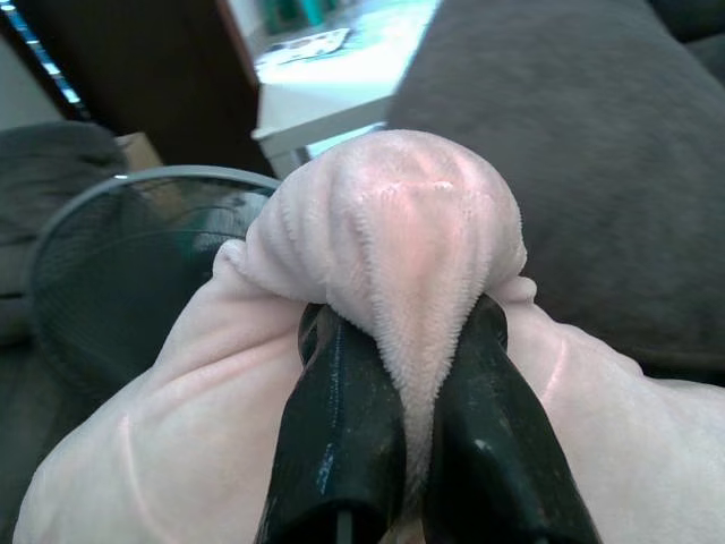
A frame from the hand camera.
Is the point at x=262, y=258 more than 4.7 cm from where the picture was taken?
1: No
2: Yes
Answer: 2
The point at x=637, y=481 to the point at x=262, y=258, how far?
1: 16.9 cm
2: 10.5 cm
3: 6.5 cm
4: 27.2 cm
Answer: 2
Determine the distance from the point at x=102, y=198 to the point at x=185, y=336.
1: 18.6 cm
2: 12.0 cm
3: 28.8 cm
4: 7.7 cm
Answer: 3
